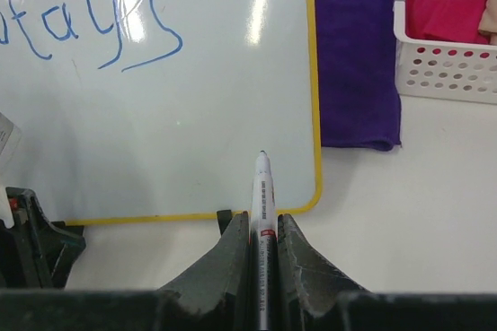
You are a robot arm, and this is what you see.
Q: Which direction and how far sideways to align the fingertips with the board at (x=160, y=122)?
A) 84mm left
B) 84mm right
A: A
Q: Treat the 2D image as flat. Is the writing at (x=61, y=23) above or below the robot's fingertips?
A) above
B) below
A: A
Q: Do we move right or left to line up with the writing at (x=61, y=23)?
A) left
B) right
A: A
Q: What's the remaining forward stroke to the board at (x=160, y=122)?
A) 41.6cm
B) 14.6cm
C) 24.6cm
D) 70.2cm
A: B
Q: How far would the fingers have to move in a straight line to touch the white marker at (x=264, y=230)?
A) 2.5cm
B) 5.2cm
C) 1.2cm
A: C
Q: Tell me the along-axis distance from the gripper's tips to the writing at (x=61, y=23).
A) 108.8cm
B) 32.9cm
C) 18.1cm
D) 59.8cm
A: C
